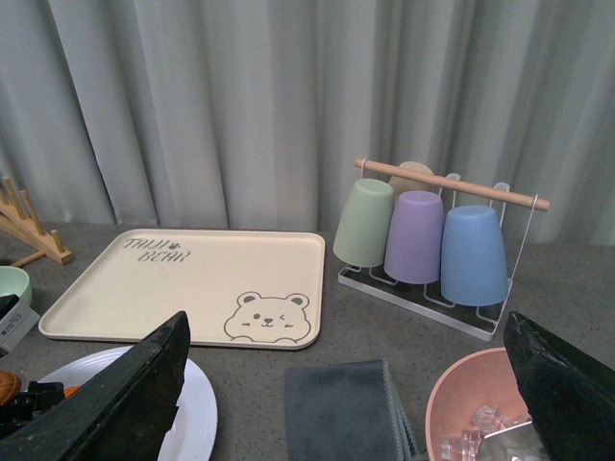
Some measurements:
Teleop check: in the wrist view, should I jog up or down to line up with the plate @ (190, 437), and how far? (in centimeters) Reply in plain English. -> Jog 28.0 cm down.
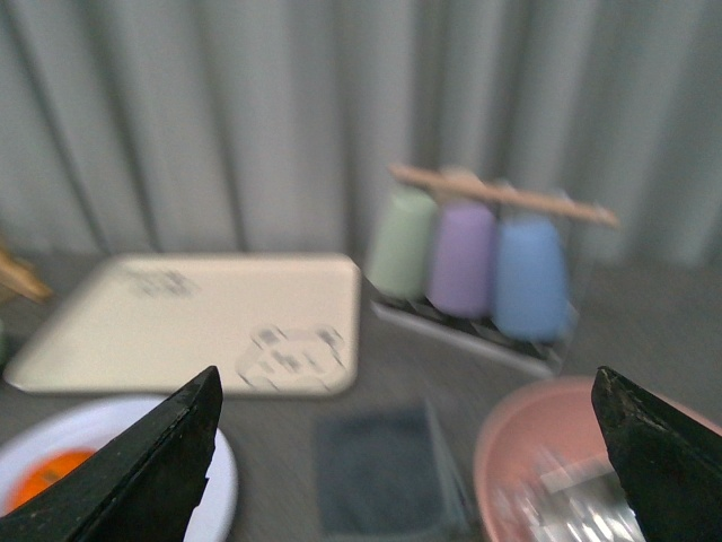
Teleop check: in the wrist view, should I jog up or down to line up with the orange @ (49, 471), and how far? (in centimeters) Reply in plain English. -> Jog 26.2 cm down.
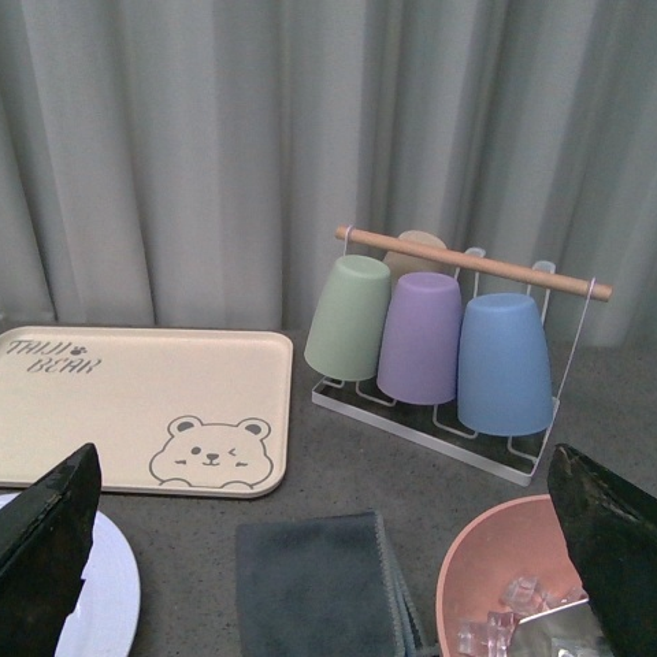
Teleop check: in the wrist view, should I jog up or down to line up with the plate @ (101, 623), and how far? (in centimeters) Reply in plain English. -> Jog 28.1 cm down.
